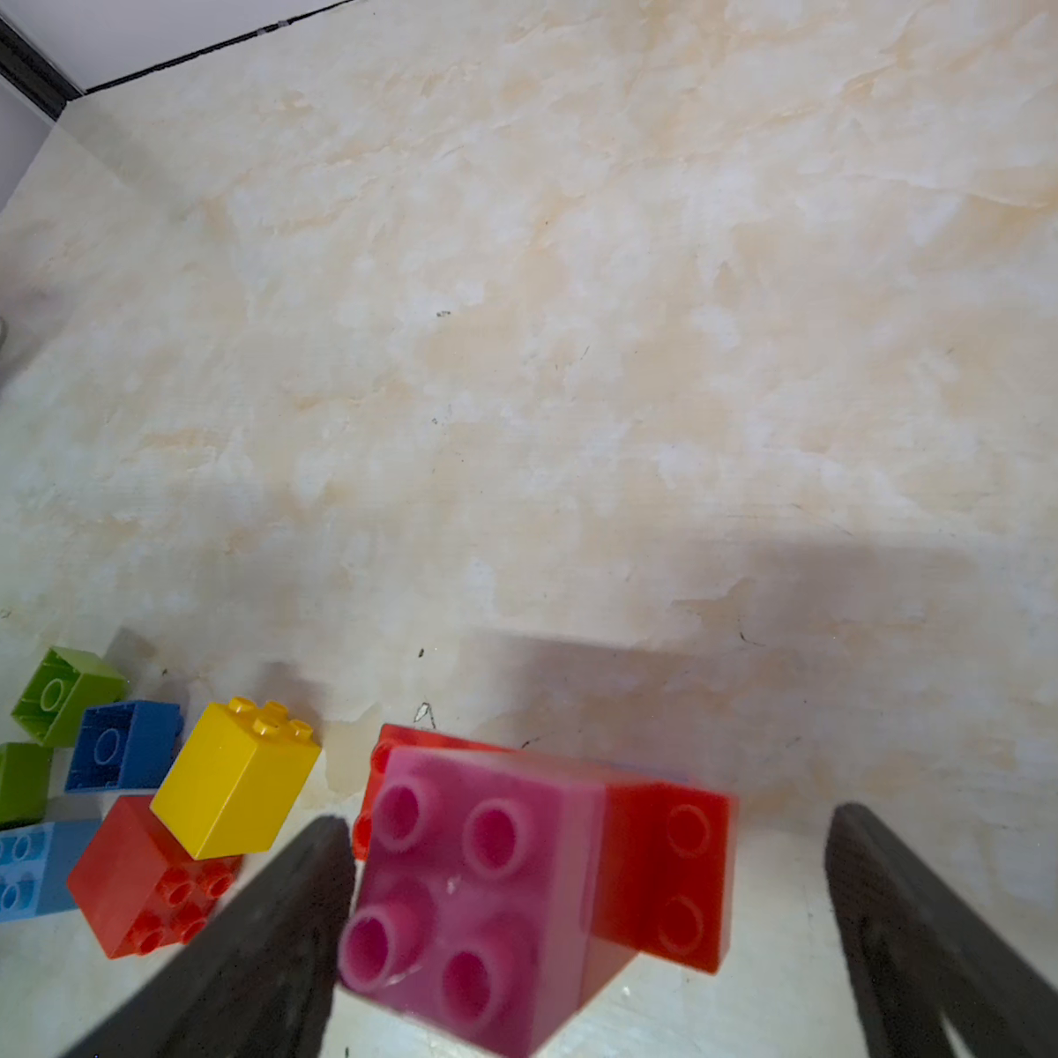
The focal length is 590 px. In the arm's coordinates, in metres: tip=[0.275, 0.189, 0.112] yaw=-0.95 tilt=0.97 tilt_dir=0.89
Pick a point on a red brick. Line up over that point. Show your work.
Red brick: pixel (671, 880)
Where the gripper would land: (593, 847)
Offset right in the picture ≈ 0.003 m
Offset up in the picture ≈ -0.007 m
Picture right, in the arm's axes = (cos(yaw), sin(yaw)) = (cos(-0.95), sin(-0.95)) = (0.582, -0.813)
Picture up, in the arm's axes = (-sin(yaw), cos(yaw)) = (0.813, 0.582)
Move = offset right * picture right + offset up * picture up = 0.003 * (0.582, -0.813) + (-0.007) * (0.813, 0.582) = (-0.004, -0.007) m
New position = tip + move = (0.275, 0.189) + (-0.004, -0.007) = (0.271, 0.182) m
Length of the move = sqrt((-0.004)^2 + (-0.007)^2) = 0.008 m
Lined up before moving (within 0.02 m)? 0.008 < 0.02, so yes
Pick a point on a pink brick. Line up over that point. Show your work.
Pink brick: pixel (471, 880)
Where the gripper would land: (593, 847)
Offset right in the picture ≈ -0.012 m
Offset up in the picture ≈ -0.003 m
Picture right, in the arm's axes = (cos(yaw), sin(yaw)) = (cos(-0.95), sin(-0.95)) = (0.582, -0.813)
Picture up, in the arm's axes = (-sin(yaw), cos(yaw)) = (0.813, 0.582)
Move = offset right * picture right + offset up * picture up = -0.012 * (0.582, -0.813) + (-0.003) * (0.813, 0.582) = (-0.009, 0.008) m
New position = tip + move = (0.275, 0.189) + (-0.009, 0.008) = (0.266, 0.197) m
Length of the move = sqrt((-0.009)^2 + 0.008^2) = 0.012 m
Lined up before moving (within 0.02 m)? 0.012 < 0.02, so yes
